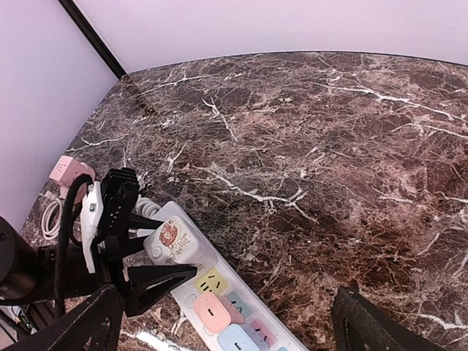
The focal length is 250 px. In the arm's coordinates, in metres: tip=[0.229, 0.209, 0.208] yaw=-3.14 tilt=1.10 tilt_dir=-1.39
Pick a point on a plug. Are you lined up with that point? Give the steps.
Plug: at (215, 311)
Where the gripper would land if it went straight down: (289, 318)
Offset right in the picture ≈ -0.060 m
Offset up in the picture ≈ 0.009 m
Picture right, in the arm's axes = (cos(yaw), sin(yaw)) = (cos(-3.14), sin(-3.14)) = (-1.000, -0.002)
Picture up, in the arm's axes = (-sin(yaw), cos(yaw)) = (0.002, -1.000)
Move = offset right · picture right + offset up · picture up = -0.060 · (-1.000, -0.002) + 0.009 · (0.002, -1.000) = (0.060, -0.009) m
Target = tip + move = (0.229, 0.209) + (0.060, -0.009) = (0.289, 0.200) m
Length of the move = √(0.060² + (-0.009)²) = 0.061 m
Lined up (within 0.02 m)? 0.061 ≥ 0.02, so no
